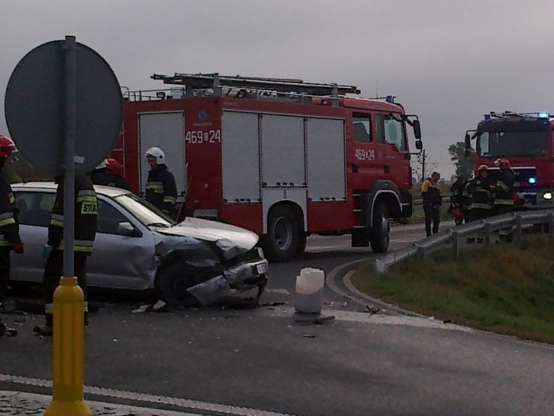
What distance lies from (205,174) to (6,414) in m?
10.0

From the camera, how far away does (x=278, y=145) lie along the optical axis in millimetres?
17141

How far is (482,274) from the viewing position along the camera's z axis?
16453mm

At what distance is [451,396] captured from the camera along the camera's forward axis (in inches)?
285

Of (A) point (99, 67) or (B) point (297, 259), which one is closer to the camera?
(A) point (99, 67)

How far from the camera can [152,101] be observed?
16688 mm

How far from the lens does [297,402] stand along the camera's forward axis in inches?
273

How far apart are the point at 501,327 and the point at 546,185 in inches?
567

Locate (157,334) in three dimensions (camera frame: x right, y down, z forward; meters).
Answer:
(-1.12, 1.19, 9.29)

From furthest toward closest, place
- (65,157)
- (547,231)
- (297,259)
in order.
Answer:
(547,231)
(297,259)
(65,157)

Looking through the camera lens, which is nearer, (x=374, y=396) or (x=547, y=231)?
(x=374, y=396)

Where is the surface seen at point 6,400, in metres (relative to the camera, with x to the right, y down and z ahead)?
(-1.83, 1.30, 6.69)

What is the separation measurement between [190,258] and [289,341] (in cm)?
206

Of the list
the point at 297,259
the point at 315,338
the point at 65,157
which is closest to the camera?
the point at 65,157

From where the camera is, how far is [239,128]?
16422 mm

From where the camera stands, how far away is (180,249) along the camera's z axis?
10.8 metres

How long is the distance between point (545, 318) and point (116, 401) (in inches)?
422

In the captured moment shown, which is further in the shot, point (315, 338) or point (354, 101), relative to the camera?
point (354, 101)

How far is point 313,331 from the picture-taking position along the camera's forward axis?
9.85 meters

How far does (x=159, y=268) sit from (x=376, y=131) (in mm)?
9406

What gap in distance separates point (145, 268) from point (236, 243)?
3.48 ft

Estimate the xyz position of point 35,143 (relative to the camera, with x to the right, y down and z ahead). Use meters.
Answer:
(-1.40, -0.37, 5.75)

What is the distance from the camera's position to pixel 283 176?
17.2 metres
